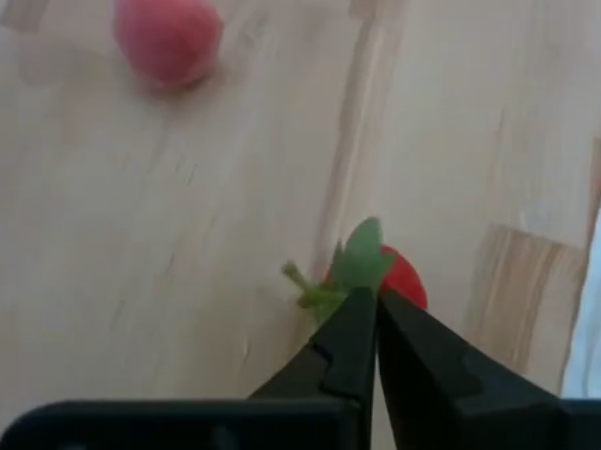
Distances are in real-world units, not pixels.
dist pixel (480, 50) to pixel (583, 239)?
8.1 centimeters
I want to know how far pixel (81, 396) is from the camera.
12.6 centimeters
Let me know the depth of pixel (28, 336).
12.9 centimeters
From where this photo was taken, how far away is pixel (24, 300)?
13.2 centimeters
